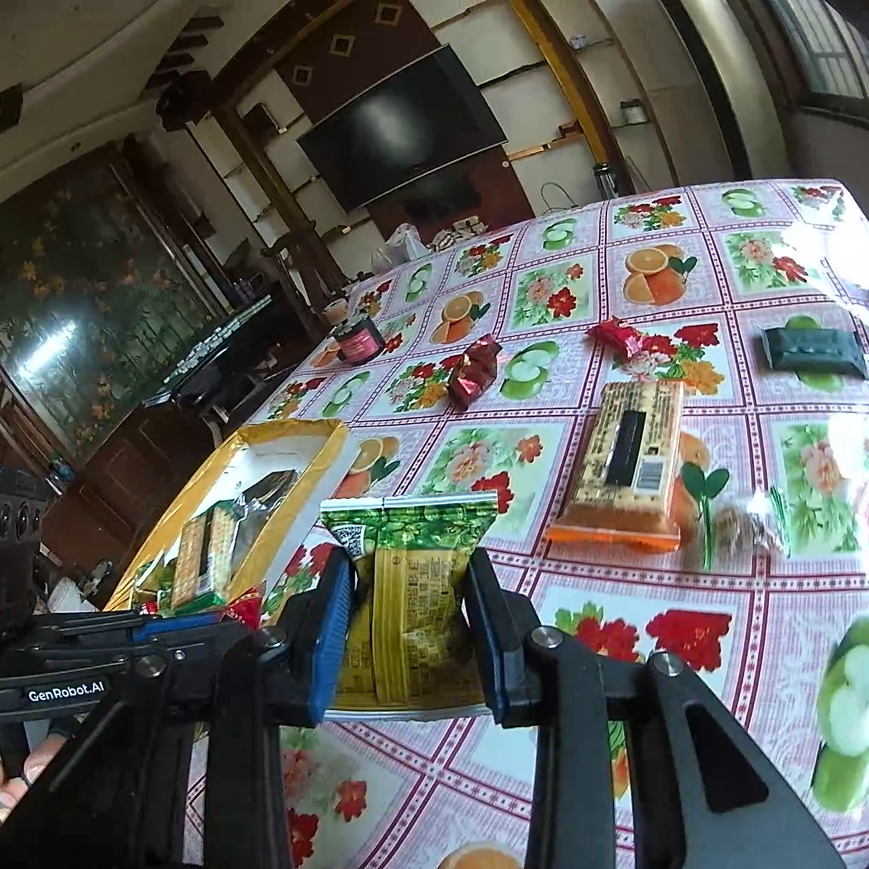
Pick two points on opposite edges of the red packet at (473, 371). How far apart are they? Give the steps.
Actual size ≈ 6.1 cm
Opposite edges: (450, 396), (499, 345)
Size in the image = sqrt((499 - 450)^2 + (396 - 345)^2) = 71 px
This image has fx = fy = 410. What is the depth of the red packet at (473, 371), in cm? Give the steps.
Distance from the camera = focal length * actual size / size in the image = 410 * 6.1 / 71 = 35.2 cm
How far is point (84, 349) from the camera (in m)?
2.27
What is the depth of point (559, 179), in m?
1.81
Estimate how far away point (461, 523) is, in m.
0.12
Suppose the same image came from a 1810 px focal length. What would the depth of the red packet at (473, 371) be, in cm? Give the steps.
Distance from the camera = focal length * actual size / size in the image = 1810 * 6.1 / 71 = 155.5 cm
